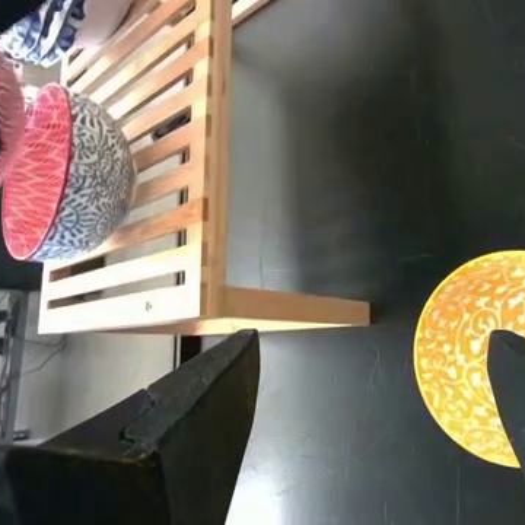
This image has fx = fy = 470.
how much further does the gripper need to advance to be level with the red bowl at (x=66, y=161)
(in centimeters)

19.4 cm in the pointing direction.

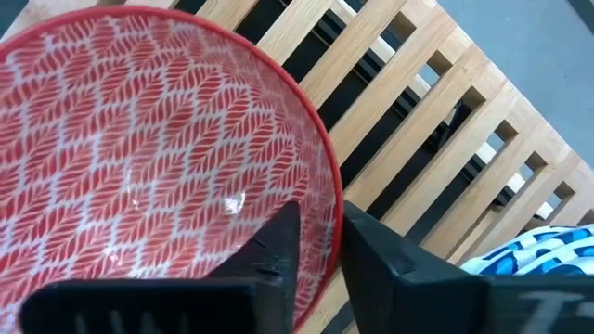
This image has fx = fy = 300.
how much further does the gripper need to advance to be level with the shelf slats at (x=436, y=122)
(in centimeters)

6.0 cm in the pointing direction.

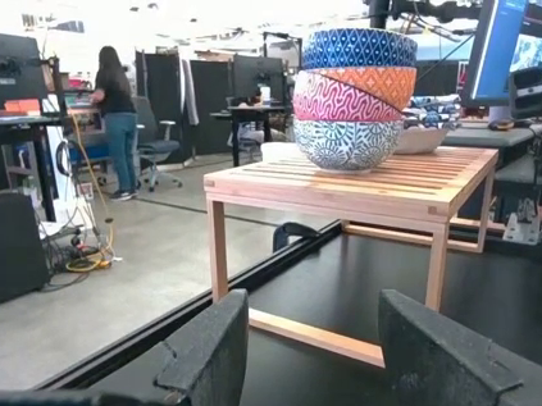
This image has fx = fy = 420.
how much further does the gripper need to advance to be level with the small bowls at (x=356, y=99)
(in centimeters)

31.5 cm in the pointing direction.

